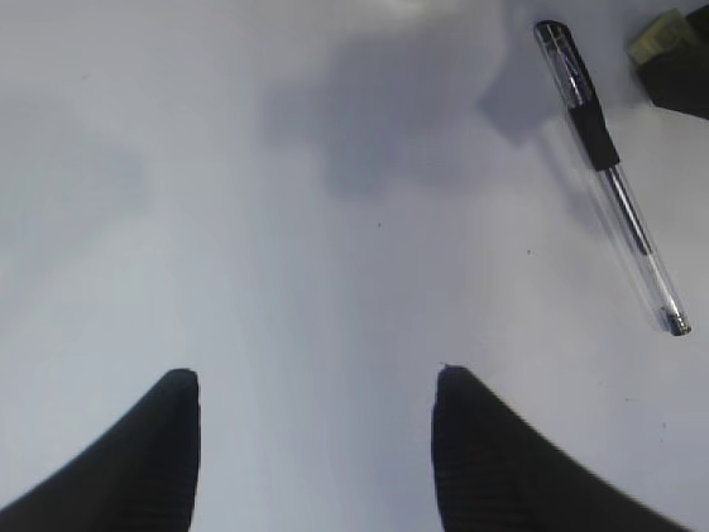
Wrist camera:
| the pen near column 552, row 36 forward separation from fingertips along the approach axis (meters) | 0.18 |
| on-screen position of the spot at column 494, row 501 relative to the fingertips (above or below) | below |
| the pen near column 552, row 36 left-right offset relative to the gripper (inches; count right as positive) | 4 |
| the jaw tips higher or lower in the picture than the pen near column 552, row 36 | lower |
